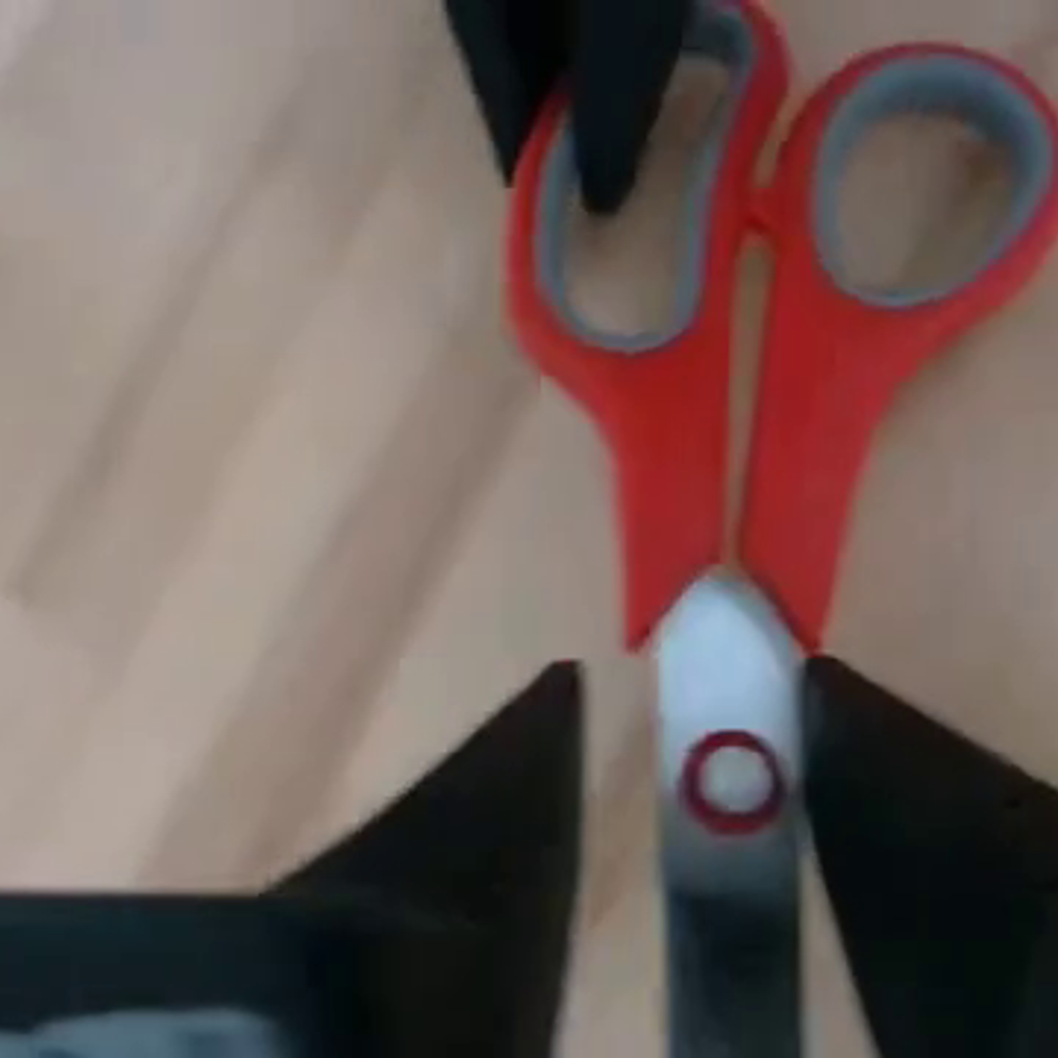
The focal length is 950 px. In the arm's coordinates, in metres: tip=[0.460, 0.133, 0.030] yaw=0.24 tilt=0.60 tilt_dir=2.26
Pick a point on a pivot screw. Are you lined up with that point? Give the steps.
Pivot screw: pixel (730, 777)
Spot straight below the gripper: (682, 695)
Error right in the picture ≈ 0.008 m
Error up in the picture ≈ -0.008 m
Picture right, in the arm's axes = (cos(yaw), sin(yaw)) = (cos(0.24), sin(0.24)) = (0.971, 0.238)
Picture up, in the arm's axes = (-sin(yaw), cos(yaw)) = (-0.238, 0.971)
Move = error right × picture right + error up × picture up = 0.008 × (0.971, 0.238) + (-0.008) × (-0.238, 0.971) = (0.010, -0.006) m
New position = tip + move = (0.460, 0.133) + (0.010, -0.006) = (0.470, 0.127) m
Length of the move = √(0.010² + (-0.006)²) = 0.012 m
Lined up (within 0.02 m)? 0.012 < 0.02, so yes
